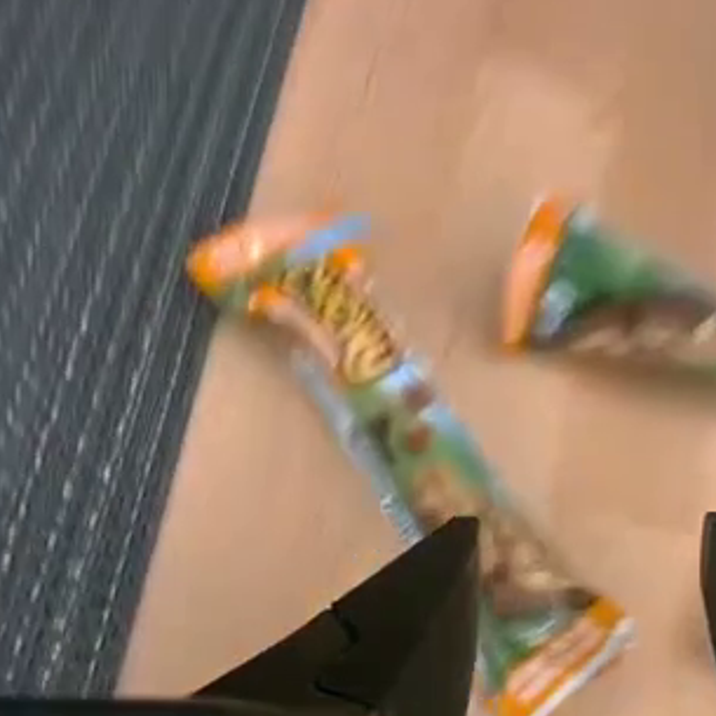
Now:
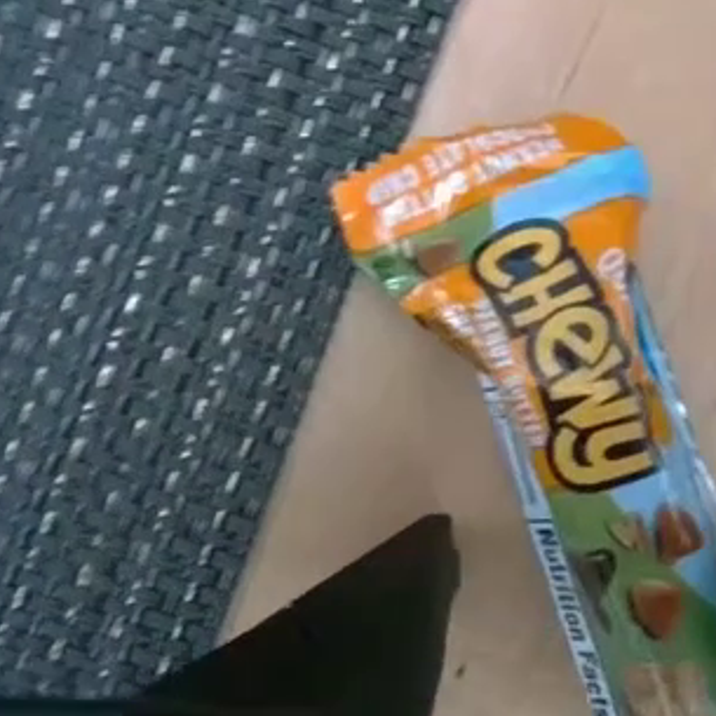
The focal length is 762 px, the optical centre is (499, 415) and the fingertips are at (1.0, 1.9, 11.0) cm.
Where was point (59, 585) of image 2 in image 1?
[50, 496]
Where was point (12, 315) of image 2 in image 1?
[4, 340]
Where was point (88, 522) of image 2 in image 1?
[67, 456]
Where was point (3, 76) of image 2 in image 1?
out of view
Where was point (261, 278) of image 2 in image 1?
[164, 307]
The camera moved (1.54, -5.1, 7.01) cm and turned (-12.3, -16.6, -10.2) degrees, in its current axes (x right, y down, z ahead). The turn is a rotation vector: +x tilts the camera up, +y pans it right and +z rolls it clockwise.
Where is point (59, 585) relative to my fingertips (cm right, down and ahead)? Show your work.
In image 1: (50, 496)
Lens distortion: small
Without the rotation = (50, 496) rotated by (12.3, 16.6, 10.2) degrees = (315, 277)
Disparity in y = 277 − 585 = -308 px
Pixels from centre = 277 − 415 = -138 px
Depth = (focal length × move down − pixels from centre × move ahead) / disparity = (762 × (-5.1) − (-138) × 7.01) / (-308) = (-3886.2 − (-967.38)) / (-308) = -2918.82 / (-308) = 9.5 cm
Right of the camera = (x − centre x) × depth / focal length = (59 − 499) × 9.5 / 762 = -5.5 cm
Down from the camera = (y − centre y) × depth / focal length = (585 − 415) × 9.5 / 762 = 2.1 cm
From the fingertips = (right, down, depth) − fingertips = (-5.5, 2.1, 9.5) − (1.0, 1.9, 11.0) = (-6.5, 0.2, -1.5) cm
Between the fingers? no
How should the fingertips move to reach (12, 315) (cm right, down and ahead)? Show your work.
In image 1: (4, 340)
Lens distortion: small
Without the rotation = (4, 340) rotated by (12.3, 16.6, 10.2) degrees = (290, 126)
Disparity in x = 290 − 12 = 278 px
Pixels from centre = 290 − 499 = -209 px
Depth = (focal length × move right − pixels from centre × move ahead) / disparity = (762 × 1.54 − (-209) × 7.01) / 278 = (1173.48 − (-1465.09)) / 278 = 2638.57 / 278 = 9.5 cm
Right of the camera = (x − centre x) × depth / focal length = (12 − 499) × 9.5 / 762 = -6.1 cm
Down from the camera = (y − centre y) × depth / focal length = (315 − 415) × 9.5 / 762 = -1.2 cm
From the fingertips = (right, down, depth) − fingertips = (-6.1, -1.2, 9.5) − (1.0, 1.9, 11.0) = (-7.1, -3.1, -1.5) cm
Between the fingers? no
